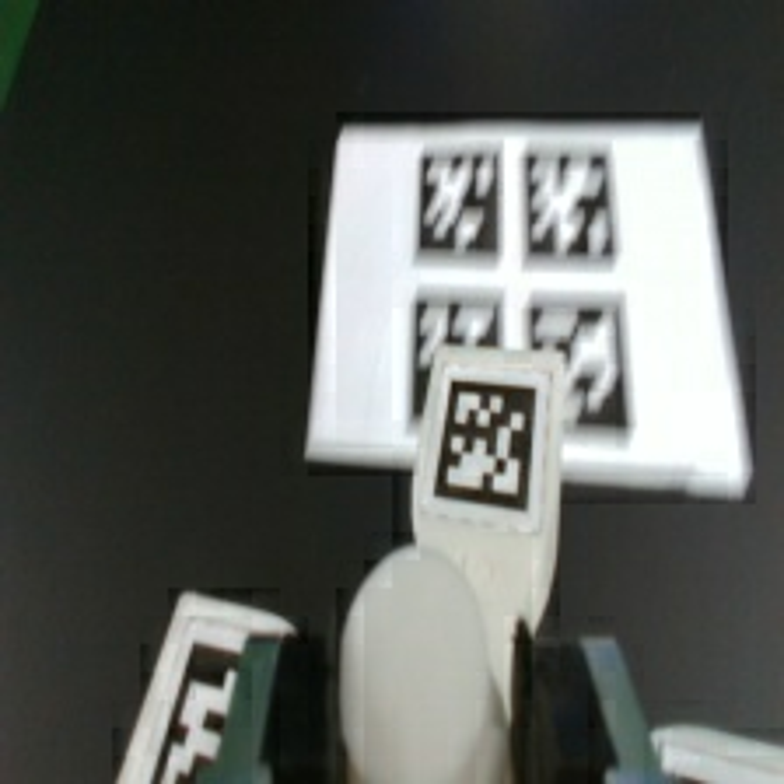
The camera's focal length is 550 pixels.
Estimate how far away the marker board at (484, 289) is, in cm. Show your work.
True size ≈ 21.2 cm
Endpoints: (323, 276), (724, 310)
Apparent size = √((724 − 323)² + (310 − 276)²) = 402 px
Distance from the camera = focal length × true size ÷ apparent size = 550 × 21.2 ÷ 402 = 29.0 cm
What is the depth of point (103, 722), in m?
0.26
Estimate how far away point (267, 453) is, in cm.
28.9
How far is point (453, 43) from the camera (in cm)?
36.0
